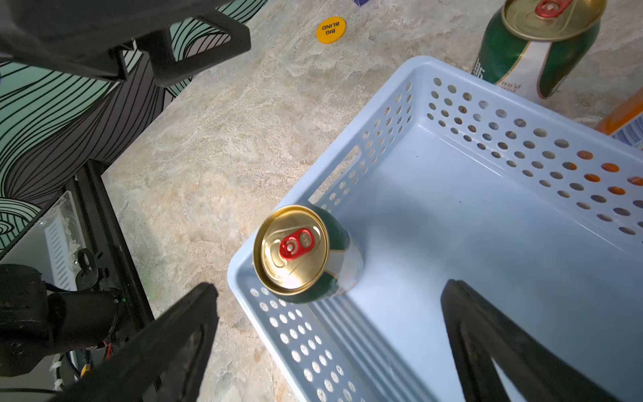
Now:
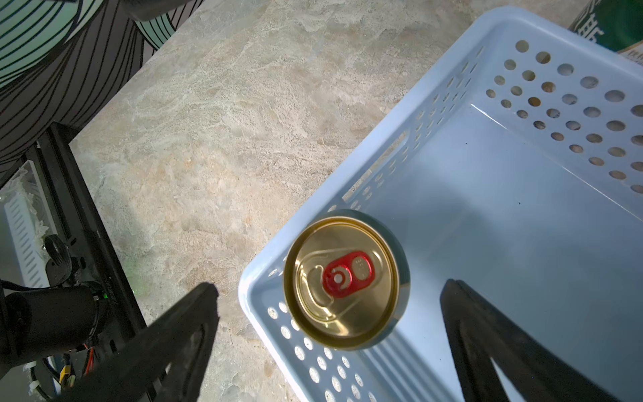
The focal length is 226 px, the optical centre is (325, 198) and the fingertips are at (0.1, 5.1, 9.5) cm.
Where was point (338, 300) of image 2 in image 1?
[290, 262]
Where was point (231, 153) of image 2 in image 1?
[231, 175]
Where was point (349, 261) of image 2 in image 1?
[298, 235]
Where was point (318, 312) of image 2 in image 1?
[277, 273]
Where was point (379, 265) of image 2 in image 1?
[318, 236]
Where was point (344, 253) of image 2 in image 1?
[294, 230]
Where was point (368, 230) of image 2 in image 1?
[311, 214]
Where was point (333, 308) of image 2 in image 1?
[286, 268]
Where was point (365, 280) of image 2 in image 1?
[308, 247]
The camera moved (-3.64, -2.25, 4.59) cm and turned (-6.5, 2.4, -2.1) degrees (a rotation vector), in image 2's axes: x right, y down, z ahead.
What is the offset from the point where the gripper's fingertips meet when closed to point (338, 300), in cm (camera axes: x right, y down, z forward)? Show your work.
Same point in image 1: (290, 262)
Lens distortion: small
Without the rotation = (290, 262) rotated by (6.5, -2.4, 2.1) degrees = (279, 234)
Disparity in y = 234 − 300 = -66 px
Pixels from centre = 234 − 198 = 36 px
Depth = (focal length × move down − pixels from centre × move ahead) / disparity = (226 × (-2.25) − 36 × 4.59) / (-66) = (-508.5 − 165.24) / (-66) = -673.74 / (-66) = 10.2 cm
Right of the camera ≈ 0.6 cm
Down from the camera ≈ 4.3 cm
From the fingertips = (right, down, depth) − fingertips = (0.6, 4.3, 10.2) − (0.1, 5.1, 9.5) = (0.5, -0.8, 0.7) cm
Would the fingertips close on that exact spot? maybe
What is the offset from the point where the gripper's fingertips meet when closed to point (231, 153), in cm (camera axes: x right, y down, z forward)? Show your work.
Same point in image 1: (231, 175)
Lens distortion: small
Without the rotation = (231, 175) rotated by (6.5, -2.4, 2.1) degrees = (219, 144)
Disparity in x = 219 − 231 = -12 px
Pixels from centre = 219 − 325 = -106 px
Depth = (focal length × move right − pixels from centre × move ahead) / disparity = (226 × (-3.64) − (-106) × 4.59) / (-12) = (-822.64 − (-486.54)) / (-12) = -336.1 / (-12) = 28.0 cm
Right of the camera ≈ -11.6 cm
Down from the camera ≈ -5.3 cm
From the fingertips = (right, down, depth) − fingertips = (-11.6, -5.3, 28.0) − (0.1, 5.1, 9.5) = (-11.7, -10.4, 18.5) cm
Would the fingertips close on that exact spot? no
